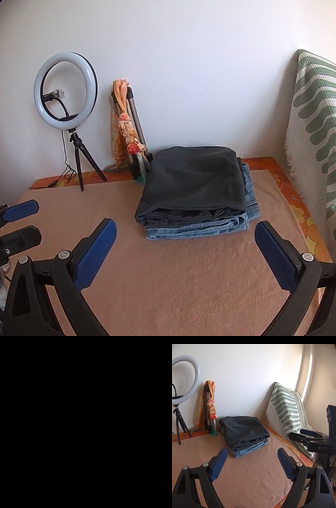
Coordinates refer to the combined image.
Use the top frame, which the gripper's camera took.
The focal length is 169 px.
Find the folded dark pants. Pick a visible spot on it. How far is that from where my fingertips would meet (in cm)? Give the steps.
Where the fingertips would meet: pixel (185, 217), depth ≈ 12.9 cm
Folded dark pants: pixel (193, 183), depth ≈ 35.8 cm
Forward = object depth − fingertip depth = 35.8 − 12.9 = 22.9 cm
Right of the fingertips ≈ 1.9 cm
Down from the fingertips ≈ -0.9 cm
Distance = √(forward² + right² + down²) = √(22.9² + 1.9² + (-0.9)²) = 23.0 cm
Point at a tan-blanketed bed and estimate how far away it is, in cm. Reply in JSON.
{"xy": [182, 281], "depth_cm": 25.7}
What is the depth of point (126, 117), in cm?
40.1
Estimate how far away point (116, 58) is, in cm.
37.3
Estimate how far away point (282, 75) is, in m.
0.395
